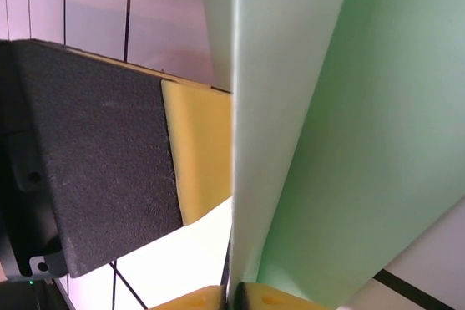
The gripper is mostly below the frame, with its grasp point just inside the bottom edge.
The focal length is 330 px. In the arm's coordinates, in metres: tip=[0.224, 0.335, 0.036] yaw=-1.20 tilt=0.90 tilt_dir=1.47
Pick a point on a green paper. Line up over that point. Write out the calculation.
Green paper: pixel (396, 142)
Going straight down, the gripper lands at: (290, 277)
Offset right in the image ≈ 0.033 m
Offset up in the image ≈ 0.044 m
Image right, in the arm's axes = (cos(yaw), sin(yaw)) = (cos(-1.20), sin(-1.20)) = (0.362, -0.932)
Image up, in the arm's axes = (-sin(yaw), cos(yaw)) = (0.932, 0.362)
Move = offset right × image right + offset up × image up = 0.033 × (0.362, -0.932) + 0.044 × (0.932, 0.362) = (0.053, -0.015) m
Goal = tip + move = (0.224, 0.335) + (0.053, -0.015) = (0.277, 0.320) m
Distance to move = √(0.053² + (-0.015)²) = 0.055 m
Lined up before the move (within 0.02 m)? 0.055 ≥ 0.02, so no
